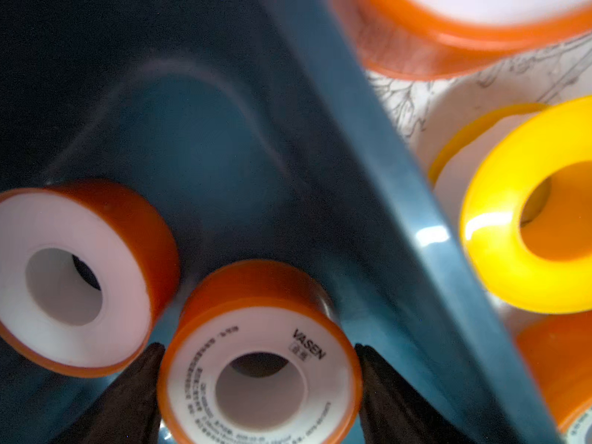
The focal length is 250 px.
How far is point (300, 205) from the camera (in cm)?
9.9
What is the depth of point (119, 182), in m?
0.10
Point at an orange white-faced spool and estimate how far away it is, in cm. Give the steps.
Location: (256, 334)
Edges: (165, 352), (355, 352)
Apparent size = 355 - 165 = 190 px
Actual size ~ 5.9 cm
Depth = focal length * actual size / apparent size = 250 * 5.9 / 190 = 7.8 cm
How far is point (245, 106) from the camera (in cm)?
9.0
